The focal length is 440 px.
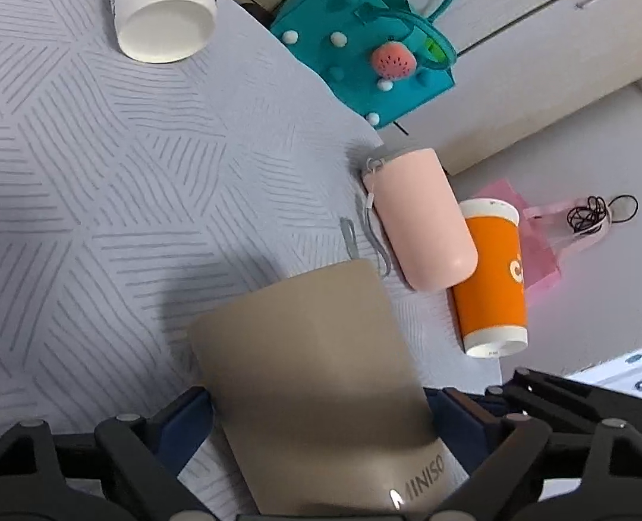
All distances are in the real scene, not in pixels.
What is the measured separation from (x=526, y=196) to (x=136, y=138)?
1.06m

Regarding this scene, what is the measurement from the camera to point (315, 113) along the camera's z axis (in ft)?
1.11

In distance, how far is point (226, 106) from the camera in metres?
0.25

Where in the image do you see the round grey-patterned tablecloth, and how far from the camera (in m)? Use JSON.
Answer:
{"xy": [17, 174], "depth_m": 0.135}

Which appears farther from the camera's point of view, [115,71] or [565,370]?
[565,370]

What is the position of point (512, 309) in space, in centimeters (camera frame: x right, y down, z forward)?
(16.9, 4.1, 36.5)

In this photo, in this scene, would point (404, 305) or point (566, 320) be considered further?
point (566, 320)

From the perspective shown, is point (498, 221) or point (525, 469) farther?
point (498, 221)

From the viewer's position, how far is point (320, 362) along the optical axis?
0.415 ft

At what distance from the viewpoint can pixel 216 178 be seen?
0.725 feet

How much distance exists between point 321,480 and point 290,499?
0.54 inches

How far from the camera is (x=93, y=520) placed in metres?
0.05

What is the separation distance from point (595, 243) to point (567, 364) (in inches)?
11.12

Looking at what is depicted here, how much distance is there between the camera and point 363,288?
0.469 ft

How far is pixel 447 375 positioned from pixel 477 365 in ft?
0.26

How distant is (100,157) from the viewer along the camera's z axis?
0.554 feet

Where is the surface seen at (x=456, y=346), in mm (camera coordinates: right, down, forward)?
(121, 75, 379)

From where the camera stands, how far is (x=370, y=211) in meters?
0.34

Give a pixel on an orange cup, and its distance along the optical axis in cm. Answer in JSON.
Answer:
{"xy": [493, 281], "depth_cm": 37.5}

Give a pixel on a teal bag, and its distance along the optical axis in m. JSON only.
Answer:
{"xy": [365, 52], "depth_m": 0.682}

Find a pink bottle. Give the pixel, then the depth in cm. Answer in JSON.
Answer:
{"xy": [418, 227], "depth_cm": 31.9}

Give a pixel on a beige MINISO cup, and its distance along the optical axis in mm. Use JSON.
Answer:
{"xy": [314, 376], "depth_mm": 126}
